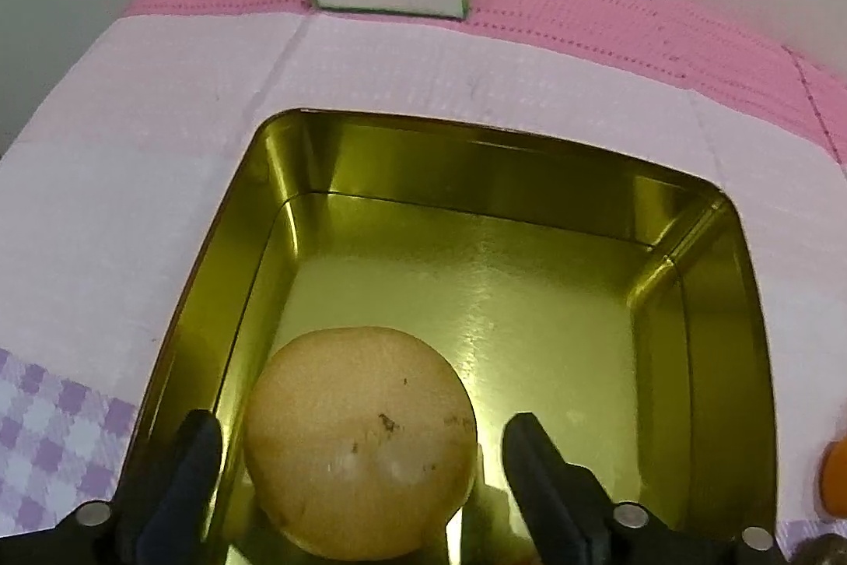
The true width of the tan round pear near (358,442) is 6 centimetres.
Going straight from the tan round pear near (358,442) to the gold tin near (708,310) covers 14 centimetres.
